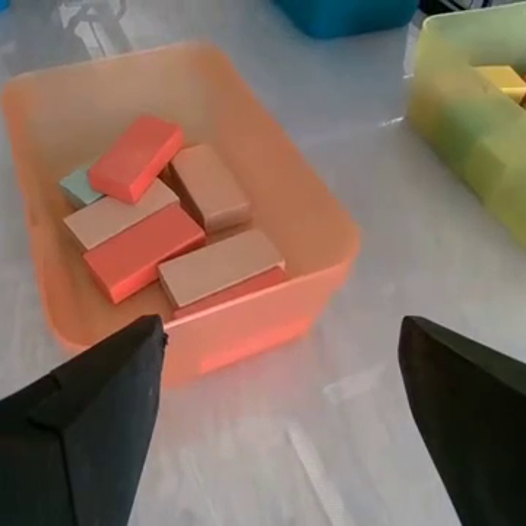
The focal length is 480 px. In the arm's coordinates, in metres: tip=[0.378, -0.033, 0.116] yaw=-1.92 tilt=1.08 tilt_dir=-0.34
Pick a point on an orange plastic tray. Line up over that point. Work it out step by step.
Orange plastic tray: pixel (73, 104)
Going straight down, the gripper lands at: (261, 491)
Gap right in the picture ≈ -0.106 m
Gap up in the picture ≈ 0.192 m
Picture right, in the arm's axes = (cos(yaw), sin(yaw)) = (cos(-1.92), sin(-1.92)) = (-0.342, -0.940)
Picture up, in the arm's axes = (-sin(yaw), cos(yaw)) = (0.940, -0.342)
Move = gap right × picture right + gap up × picture up = -0.106 × (-0.342, -0.940) + 0.192 × (0.940, -0.342) = (0.217, 0.034) m
Goal = tip + move = (0.378, -0.033) + (0.217, 0.034) = (0.595, 0.001) m
Distance to move = √(0.217² + 0.034²) = 0.220 m
Lined up before the move (within 0.02 m)? 0.220 ≥ 0.02, so no
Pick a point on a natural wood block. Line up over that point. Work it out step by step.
Natural wood block: pixel (108, 216)
Going straight down, the gripper lands at: (261, 491)
Gap right in the picture ≈ -0.081 m
Gap up in the picture ≈ 0.133 m
Picture right, in the arm's axes = (cos(yaw), sin(yaw)) = (cos(-1.92), sin(-1.92)) = (-0.342, -0.940)
Picture up, in the arm's axes = (-sin(yaw), cos(yaw)) = (0.940, -0.342)
Move = gap right × picture right + gap up × picture up = -0.081 × (-0.342, -0.940) + 0.133 × (0.940, -0.342) = (0.153, 0.031) m
Goal = tip + move = (0.378, -0.033) + (0.153, 0.031) = (0.531, -0.002) m
Distance to move = √(0.153² + 0.031²) = 0.156 m
Lined up before the move (within 0.02 m)? 0.156 ≥ 0.02, so no
